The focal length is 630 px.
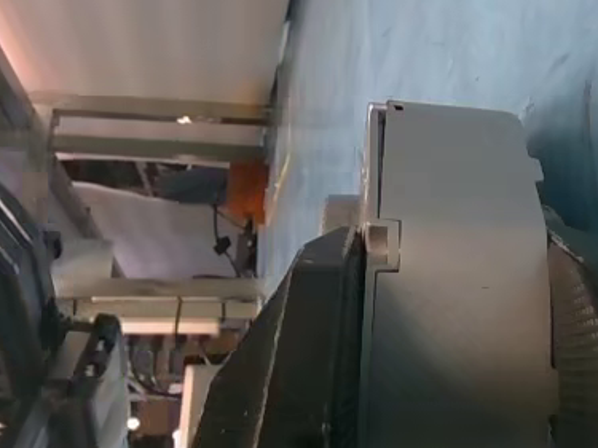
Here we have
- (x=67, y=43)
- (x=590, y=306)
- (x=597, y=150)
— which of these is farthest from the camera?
(x=67, y=43)

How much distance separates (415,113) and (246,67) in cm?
90.4

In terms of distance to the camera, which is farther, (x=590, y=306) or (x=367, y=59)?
(x=367, y=59)

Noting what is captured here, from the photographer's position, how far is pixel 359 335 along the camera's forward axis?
8.0cm

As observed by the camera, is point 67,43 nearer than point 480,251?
No

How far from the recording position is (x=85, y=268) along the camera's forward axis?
40.80 inches

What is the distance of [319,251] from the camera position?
86mm

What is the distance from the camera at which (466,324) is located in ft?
0.264

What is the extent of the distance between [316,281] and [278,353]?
1.1cm

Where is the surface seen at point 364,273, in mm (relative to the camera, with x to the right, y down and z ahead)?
(9, 7, 87)

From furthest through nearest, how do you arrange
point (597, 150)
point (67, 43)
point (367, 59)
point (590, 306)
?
point (67, 43), point (367, 59), point (597, 150), point (590, 306)

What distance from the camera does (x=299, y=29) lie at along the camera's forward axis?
76.7cm

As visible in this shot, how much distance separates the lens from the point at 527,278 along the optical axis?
0.267 ft

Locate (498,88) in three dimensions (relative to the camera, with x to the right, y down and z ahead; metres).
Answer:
(0.057, -0.039, 0.173)

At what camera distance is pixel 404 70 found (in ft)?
0.898

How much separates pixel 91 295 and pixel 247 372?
3.317 feet

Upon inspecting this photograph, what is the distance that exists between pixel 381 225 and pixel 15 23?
0.966 m

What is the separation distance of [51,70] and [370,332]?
102.4cm

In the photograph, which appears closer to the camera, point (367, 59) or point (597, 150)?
point (597, 150)

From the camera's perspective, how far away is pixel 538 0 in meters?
0.149

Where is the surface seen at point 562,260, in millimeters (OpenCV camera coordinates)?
(33, 5, 77)

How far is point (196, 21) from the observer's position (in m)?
0.893

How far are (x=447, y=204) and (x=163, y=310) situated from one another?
0.978 m
